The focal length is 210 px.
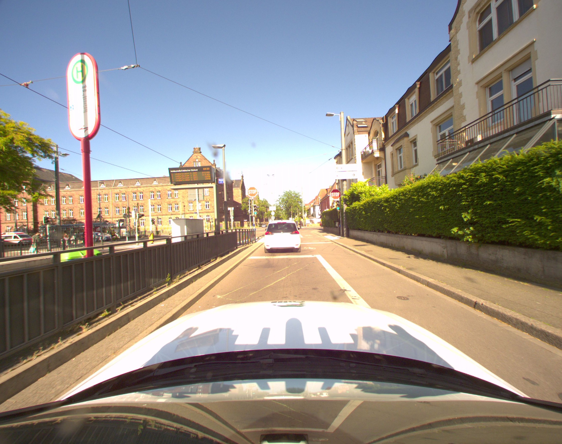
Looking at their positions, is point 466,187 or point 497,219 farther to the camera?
point 466,187

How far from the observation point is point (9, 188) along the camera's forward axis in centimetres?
1922

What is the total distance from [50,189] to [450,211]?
31.5m

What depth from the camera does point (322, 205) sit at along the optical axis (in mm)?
63537

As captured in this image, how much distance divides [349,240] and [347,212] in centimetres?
272

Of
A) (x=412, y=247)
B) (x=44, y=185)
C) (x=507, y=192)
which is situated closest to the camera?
(x=507, y=192)

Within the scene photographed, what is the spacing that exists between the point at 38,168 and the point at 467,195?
38.0 m

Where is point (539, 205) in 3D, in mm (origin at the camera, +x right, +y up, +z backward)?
(4627, 274, -3822)

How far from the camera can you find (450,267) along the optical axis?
556 cm

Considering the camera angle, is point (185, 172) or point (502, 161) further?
point (185, 172)

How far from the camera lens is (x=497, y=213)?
465cm

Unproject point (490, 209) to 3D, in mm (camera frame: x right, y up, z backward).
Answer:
(4718, 247, -4827)

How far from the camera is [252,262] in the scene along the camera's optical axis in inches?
316

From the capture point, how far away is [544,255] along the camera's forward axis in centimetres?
391

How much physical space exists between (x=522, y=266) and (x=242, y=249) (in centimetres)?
931

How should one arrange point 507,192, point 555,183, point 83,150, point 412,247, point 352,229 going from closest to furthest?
point 83,150 → point 555,183 → point 507,192 → point 412,247 → point 352,229

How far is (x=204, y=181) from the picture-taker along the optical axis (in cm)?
792

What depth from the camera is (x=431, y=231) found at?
6867 mm

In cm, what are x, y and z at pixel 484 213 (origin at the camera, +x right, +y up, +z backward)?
(470, 18, -494)

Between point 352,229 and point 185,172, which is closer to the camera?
point 185,172

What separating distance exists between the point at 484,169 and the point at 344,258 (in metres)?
4.98

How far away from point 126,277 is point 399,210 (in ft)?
29.7

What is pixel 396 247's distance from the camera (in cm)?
930
